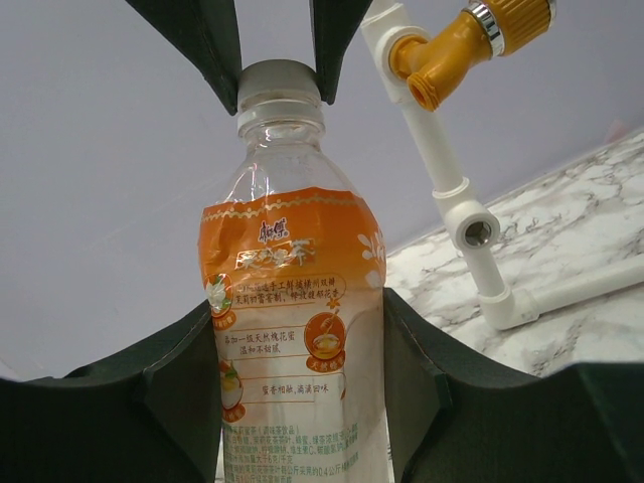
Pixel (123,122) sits 547 mm from the camera.
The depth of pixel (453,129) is 602 mm.
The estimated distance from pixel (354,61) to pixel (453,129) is 182 mm.
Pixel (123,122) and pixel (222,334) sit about 544 mm from each other.
